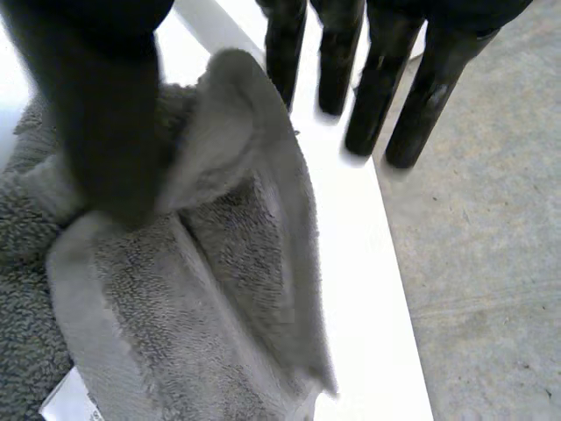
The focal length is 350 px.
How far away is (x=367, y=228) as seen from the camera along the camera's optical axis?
57.6cm

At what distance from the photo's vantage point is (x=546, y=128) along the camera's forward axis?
0.613m

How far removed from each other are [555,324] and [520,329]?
0.149ft

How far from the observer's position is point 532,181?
598 millimetres

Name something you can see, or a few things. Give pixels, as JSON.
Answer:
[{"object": "towel", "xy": [220, 281]}, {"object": "small white label", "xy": [66, 404]}]

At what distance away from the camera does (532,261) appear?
55.9cm

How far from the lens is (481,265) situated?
1.967 feet

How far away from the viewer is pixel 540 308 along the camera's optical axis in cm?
53.3

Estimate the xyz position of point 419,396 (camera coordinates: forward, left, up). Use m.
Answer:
(0.530, -0.220, -0.292)

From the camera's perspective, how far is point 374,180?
0.735 meters

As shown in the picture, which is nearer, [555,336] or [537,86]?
[555,336]

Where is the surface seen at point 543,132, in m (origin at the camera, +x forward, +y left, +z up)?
(0.615, -0.478, 0.135)

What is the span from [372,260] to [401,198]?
0.799 feet

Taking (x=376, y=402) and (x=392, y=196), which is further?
(x=392, y=196)

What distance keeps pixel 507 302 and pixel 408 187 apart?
0.277m

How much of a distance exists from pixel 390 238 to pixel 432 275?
0.341 feet

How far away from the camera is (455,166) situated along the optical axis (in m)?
0.684

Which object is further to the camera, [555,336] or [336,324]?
[555,336]
